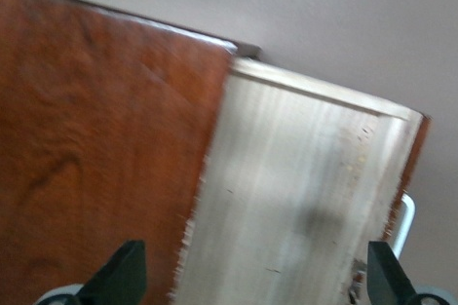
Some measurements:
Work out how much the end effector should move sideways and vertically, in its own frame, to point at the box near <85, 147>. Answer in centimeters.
13.9 left, 2.4 up
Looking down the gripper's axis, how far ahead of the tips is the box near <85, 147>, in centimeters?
12.2
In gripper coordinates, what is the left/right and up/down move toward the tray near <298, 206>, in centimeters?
2.7 right, 5.4 down
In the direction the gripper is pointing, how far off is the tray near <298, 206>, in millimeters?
219
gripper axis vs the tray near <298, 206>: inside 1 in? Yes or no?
no
